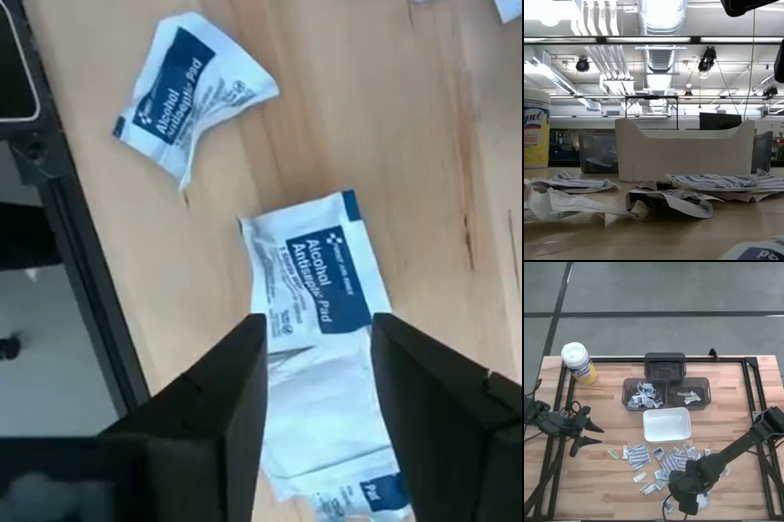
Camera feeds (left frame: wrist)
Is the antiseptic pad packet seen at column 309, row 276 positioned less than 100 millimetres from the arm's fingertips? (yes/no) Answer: yes
